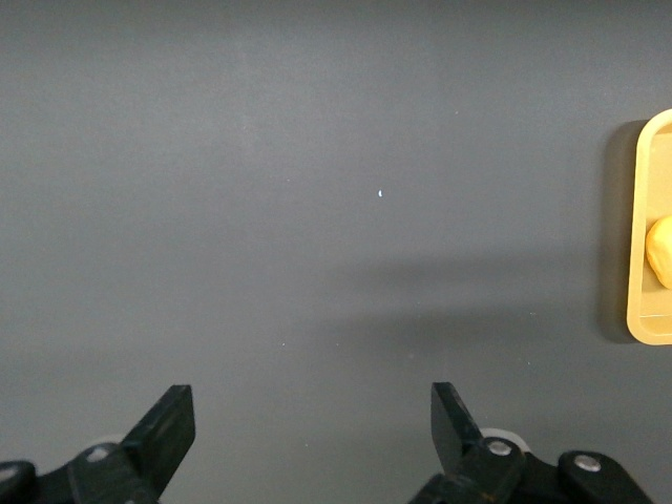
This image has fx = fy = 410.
true distance the spot at pixel (426, 468) to the spot at pixel (119, 59) (mm):
621
Distance (the spot at pixel (139, 72), the spot at pixel (97, 236)) (mm):
196
farther from camera (the spot at pixel (426, 468) vs the spot at pixel (139, 72)):
spot at pixel (426, 468)
the spot at pixel (97, 236) depth (mm):
484
depth reading for the spot at pixel (604, 97) (mm):
443
spatial distance the spot at pixel (529, 389) to the spot at pixel (604, 97) (mm):
353
